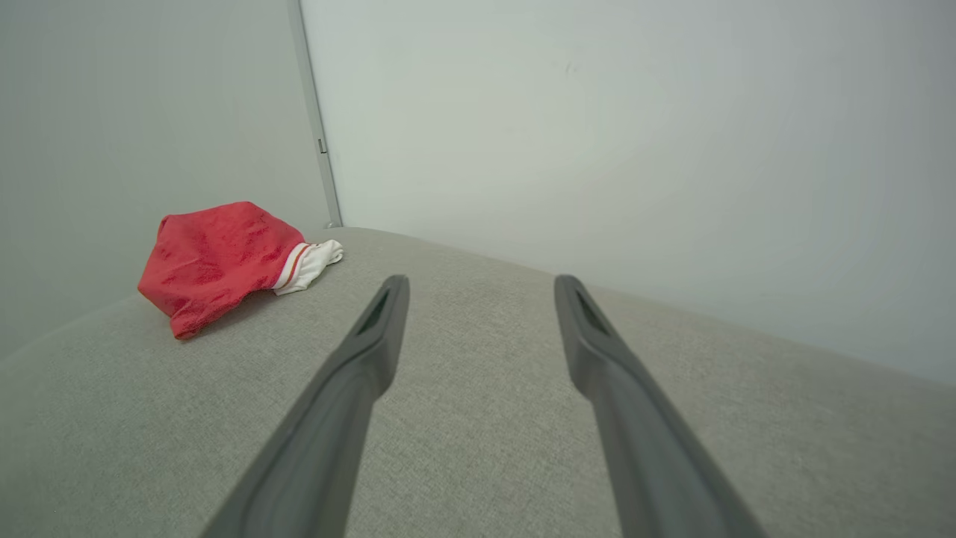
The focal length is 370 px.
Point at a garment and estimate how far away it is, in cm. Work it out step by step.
Pixel: (230, 252)
Edge pixels: (141, 292), (293, 228)
Span in pixels = sqrt((293 - 141)^2 + (292 - 228)^2) = 165 px
Actual span ≈ 17.7 cm
Depth = focal length * actual span / span in pixels = 370 * 17.7 / 165 = 39.7 cm
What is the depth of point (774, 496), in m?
0.20
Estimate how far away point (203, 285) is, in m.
0.38
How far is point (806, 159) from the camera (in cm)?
42.7
